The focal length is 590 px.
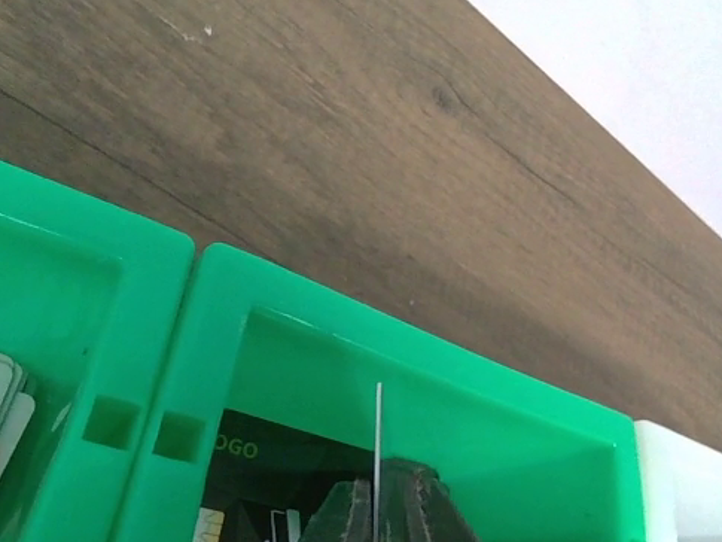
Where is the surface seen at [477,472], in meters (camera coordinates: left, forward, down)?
(-0.035, 0.170, 0.060)

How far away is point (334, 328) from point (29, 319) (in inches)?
2.51

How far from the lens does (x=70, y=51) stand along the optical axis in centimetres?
19.7

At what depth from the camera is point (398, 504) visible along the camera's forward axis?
0.081 meters

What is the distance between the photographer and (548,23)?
348mm

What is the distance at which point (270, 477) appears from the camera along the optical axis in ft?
0.491

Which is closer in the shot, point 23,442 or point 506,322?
point 23,442

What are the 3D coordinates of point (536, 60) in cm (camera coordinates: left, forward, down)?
(-11.0, 36.7, -13.2)

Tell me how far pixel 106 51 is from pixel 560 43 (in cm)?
26.4

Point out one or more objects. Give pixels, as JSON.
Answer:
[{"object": "dark card", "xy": [378, 425]}]

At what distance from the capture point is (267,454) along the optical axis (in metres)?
0.152

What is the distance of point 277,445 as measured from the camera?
0.154 meters

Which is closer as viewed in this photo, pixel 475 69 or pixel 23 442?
pixel 23 442

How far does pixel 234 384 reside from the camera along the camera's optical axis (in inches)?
5.43

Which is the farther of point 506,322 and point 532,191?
point 532,191

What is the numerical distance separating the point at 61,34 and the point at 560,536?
21.5 centimetres

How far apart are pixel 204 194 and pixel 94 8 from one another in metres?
0.076

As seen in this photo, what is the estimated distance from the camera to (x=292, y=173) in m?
0.227
